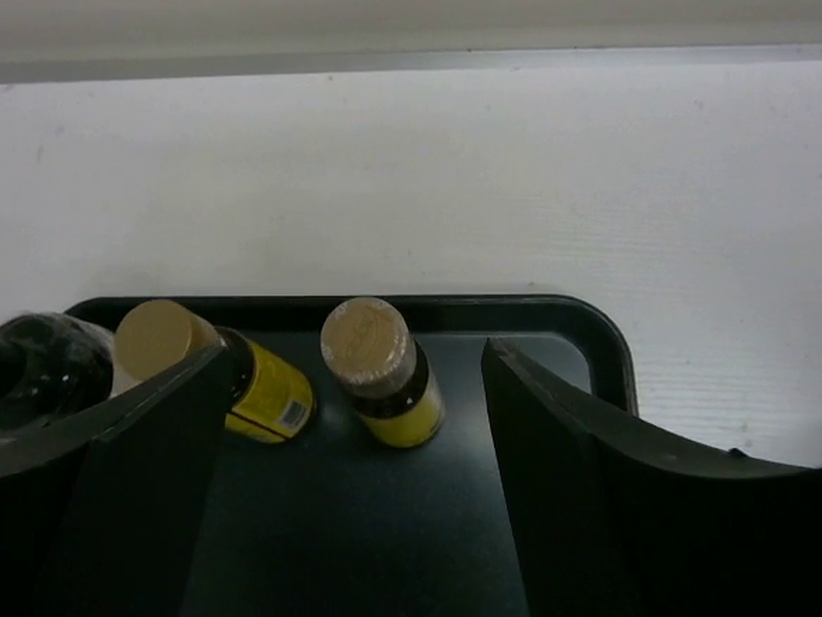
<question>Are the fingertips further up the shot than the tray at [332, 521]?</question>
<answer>Yes.</answer>
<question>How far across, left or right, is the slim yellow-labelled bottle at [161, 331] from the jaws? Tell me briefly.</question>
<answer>Probably 6.6 centimetres left.</answer>
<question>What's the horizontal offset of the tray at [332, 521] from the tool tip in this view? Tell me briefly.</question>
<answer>1.7 centimetres left, roughly.</answer>
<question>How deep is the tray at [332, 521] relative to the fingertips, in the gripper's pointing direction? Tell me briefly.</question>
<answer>Roughly 1.3 centimetres.</answer>
